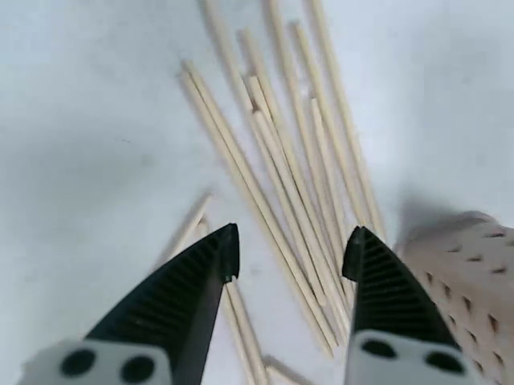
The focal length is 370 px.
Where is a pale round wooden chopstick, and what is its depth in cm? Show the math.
Location: (315, 317)
Opposite edges: (189, 74), (332, 349)
Size in the image = sqrt((332 - 189)**2 + (349 - 74)**2) = 310 px
Physical size ~ 18.6 cm
Depth = focal length * physical size / size in the image = 370 * 18.6 / 310 = 22.2 cm
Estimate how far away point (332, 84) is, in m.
0.21
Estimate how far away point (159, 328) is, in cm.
8.7
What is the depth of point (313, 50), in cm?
20.5
